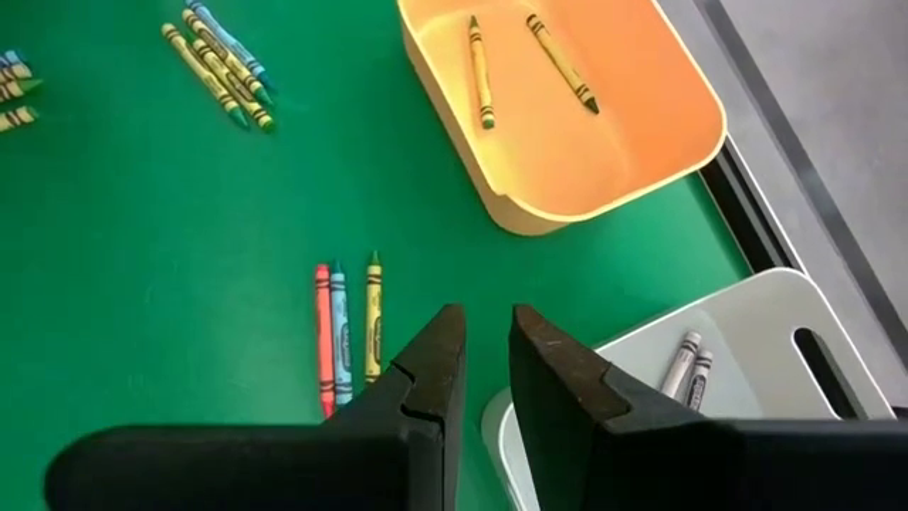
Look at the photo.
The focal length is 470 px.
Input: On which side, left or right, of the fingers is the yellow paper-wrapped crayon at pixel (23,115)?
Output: Left for the yellow paper-wrapped crayon at pixel (23,115).
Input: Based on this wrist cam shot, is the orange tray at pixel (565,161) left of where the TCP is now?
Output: no
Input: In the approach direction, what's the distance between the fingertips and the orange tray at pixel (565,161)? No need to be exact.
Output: It's 24 centimeters.
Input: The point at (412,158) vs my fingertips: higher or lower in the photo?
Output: The point at (412,158) is higher in the photo.
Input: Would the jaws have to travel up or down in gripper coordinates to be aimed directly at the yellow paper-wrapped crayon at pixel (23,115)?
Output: Move the gripper up.
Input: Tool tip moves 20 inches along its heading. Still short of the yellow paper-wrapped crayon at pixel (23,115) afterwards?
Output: no
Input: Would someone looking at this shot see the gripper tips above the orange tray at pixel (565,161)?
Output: No.
